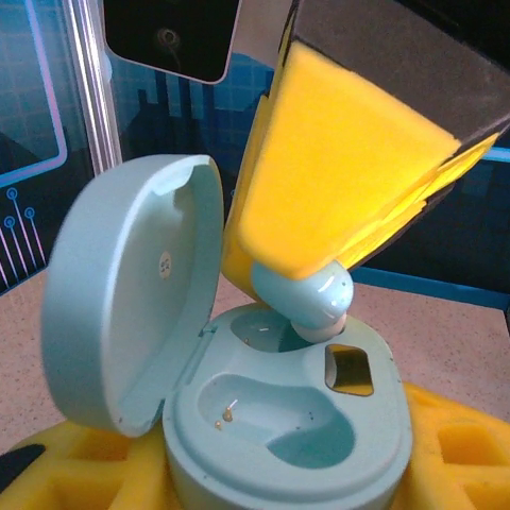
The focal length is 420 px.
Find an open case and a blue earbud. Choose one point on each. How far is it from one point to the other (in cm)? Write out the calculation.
Open case: at (288, 430), depth ≈ 6.6 cm
Blue earbud: at (316, 299), depth ≈ 7.5 cm
Difference across the image ≈ 2.1 cm
Depth difference = 7.5 - 6.6 = 0.9 cm
Straight-line distance = sqrt(difference across the image^2 + depth difference^2) = sqrt(2.1^2 + 0.9^2) = 2.3 cm
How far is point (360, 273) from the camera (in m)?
0.70
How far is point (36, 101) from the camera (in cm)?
62.6
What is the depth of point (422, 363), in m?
0.50
